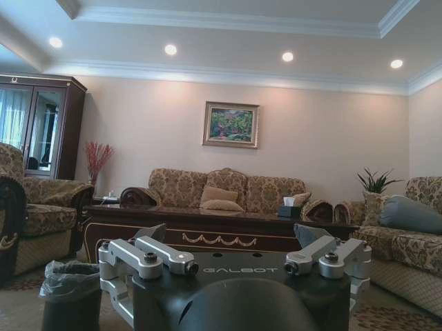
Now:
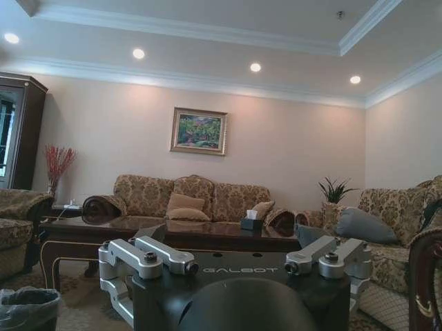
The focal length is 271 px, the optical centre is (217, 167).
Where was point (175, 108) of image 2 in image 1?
[207, 102]
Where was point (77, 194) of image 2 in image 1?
[115, 186]
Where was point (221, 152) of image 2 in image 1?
[253, 145]
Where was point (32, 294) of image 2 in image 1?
[78, 267]
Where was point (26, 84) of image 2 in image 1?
[68, 84]
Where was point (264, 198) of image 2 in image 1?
[300, 191]
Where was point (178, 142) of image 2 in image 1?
[210, 136]
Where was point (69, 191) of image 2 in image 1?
[107, 184]
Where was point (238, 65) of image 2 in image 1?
[269, 55]
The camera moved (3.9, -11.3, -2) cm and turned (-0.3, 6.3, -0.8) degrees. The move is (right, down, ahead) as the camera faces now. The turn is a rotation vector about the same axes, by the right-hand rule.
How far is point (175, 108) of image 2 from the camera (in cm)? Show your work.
In image 1: (207, 102)
Lens distortion: small
With the camera's turn undone = (207, 102) rotated by (0.3, -6.3, 0.8) degrees = (178, 99)
Disparity in y = 99 - 108 = -9 px, too small to triangulate
Depth ≈ 388.4 cm
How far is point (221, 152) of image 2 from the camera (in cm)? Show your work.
In image 1: (253, 145)
Lens distortion: small
With the camera's turn undone = (253, 145) rotated by (0.3, -6.3, 0.8) degrees = (223, 144)
Disparity in y = 144 - 152 = -8 px, too small to triangulate
Depth ≈ 389.4 cm
